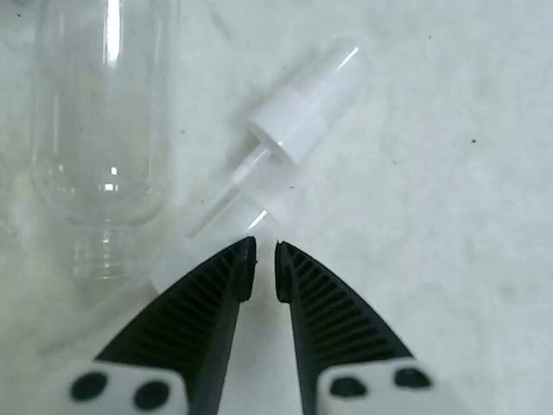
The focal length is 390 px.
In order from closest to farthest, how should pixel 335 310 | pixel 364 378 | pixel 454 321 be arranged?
pixel 364 378 → pixel 335 310 → pixel 454 321

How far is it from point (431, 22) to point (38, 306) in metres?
0.183

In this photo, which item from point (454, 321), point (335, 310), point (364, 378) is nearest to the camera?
point (364, 378)

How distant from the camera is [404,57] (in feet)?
0.498

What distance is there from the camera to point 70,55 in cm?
15.2

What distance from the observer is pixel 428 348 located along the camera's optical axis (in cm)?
14.2

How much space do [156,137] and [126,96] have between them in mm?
19

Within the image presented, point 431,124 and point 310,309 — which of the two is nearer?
point 310,309

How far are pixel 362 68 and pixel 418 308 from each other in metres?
0.092

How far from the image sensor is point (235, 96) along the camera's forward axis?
0.152m

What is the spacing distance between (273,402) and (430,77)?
13.6cm

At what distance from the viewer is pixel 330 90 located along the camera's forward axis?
146 mm

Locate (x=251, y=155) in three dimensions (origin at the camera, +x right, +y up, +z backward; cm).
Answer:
(-1.3, 2.0, -14.9)

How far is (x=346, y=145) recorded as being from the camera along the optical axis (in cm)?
15.0

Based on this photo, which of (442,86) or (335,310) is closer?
(335,310)

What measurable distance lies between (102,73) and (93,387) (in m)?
0.122

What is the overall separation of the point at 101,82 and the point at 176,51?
0.103ft

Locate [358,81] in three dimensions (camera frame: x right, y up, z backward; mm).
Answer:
(28, 48, -149)

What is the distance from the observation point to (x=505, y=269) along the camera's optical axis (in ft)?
0.474

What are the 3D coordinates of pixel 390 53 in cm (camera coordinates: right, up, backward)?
(4.0, 5.9, -15.0)

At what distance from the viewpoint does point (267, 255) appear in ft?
0.486

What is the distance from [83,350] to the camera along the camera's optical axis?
5.72 inches
